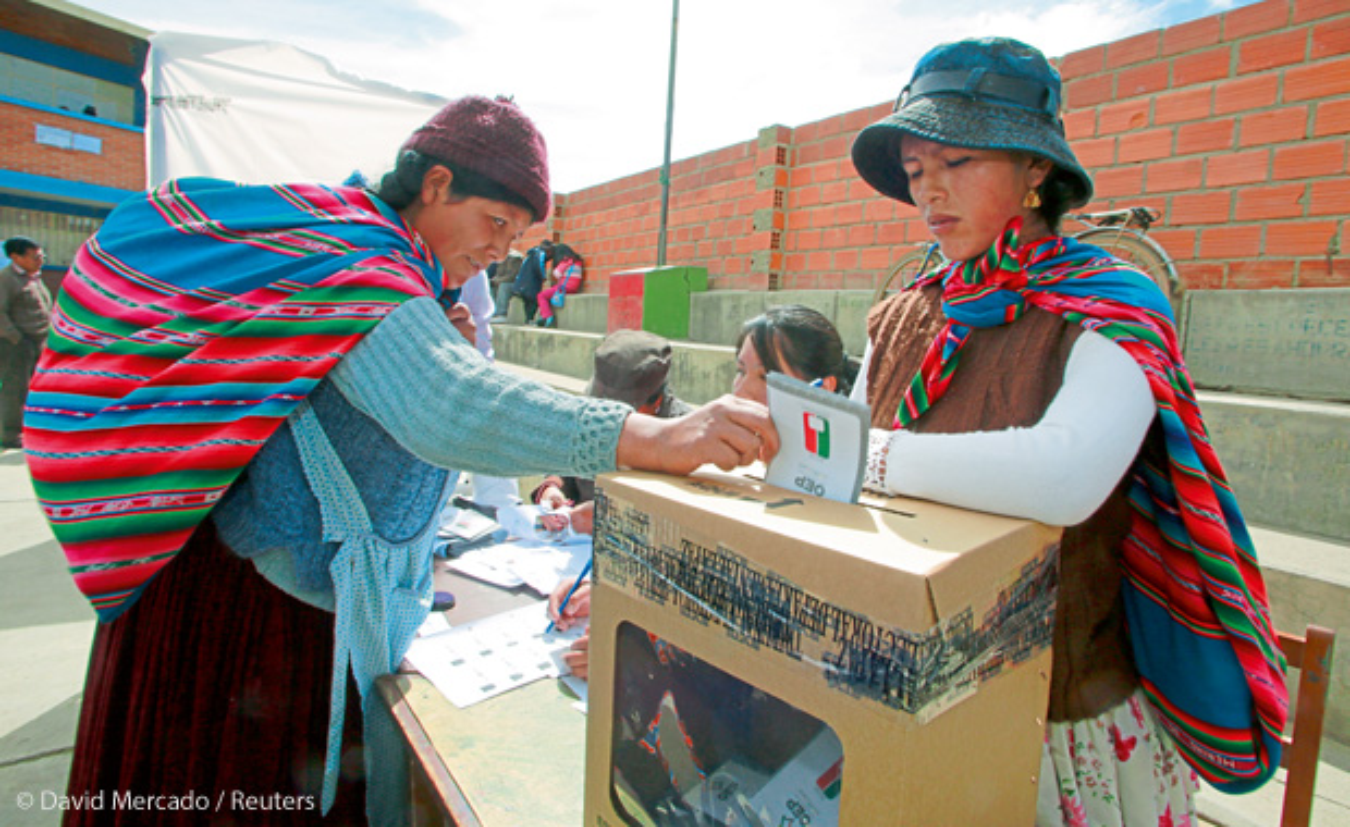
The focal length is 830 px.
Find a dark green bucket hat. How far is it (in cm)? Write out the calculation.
Pixel: (974, 114)
Opposite edges: (858, 133), (1059, 103)
Size in the image = sqrt((1059 - 858)^2 + (133 - 103)^2) = 203 px
Physical size ≈ 27.2 cm
Distance = focal length * physical size / size in the image = 830 * 27.2 / 203 = 111.2 cm
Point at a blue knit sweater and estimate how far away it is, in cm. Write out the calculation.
Pixel: (410, 438)
Opposite edges: (214, 512), (619, 403)
Size in the image = sqrt((619 - 214)^2 + (512 - 403)^2) = 419 px
Physical size ≈ 57.1 cm
Distance = focal length * physical size / size in the image = 830 * 57.1 / 419 = 113.1 cm
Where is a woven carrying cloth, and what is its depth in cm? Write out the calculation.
Pixel: (1170, 503)
Opposite edges: (1013, 225), (1274, 769)
Size in the image = sqrt((1274 - 1013)^2 + (769 - 225)^2) = 603 px
Physical size ≈ 73.0 cm
Distance = focal length * physical size / size in the image = 830 * 73.0 / 603 = 100.5 cm
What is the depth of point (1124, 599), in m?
1.07
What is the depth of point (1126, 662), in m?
1.06
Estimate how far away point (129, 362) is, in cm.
114.7
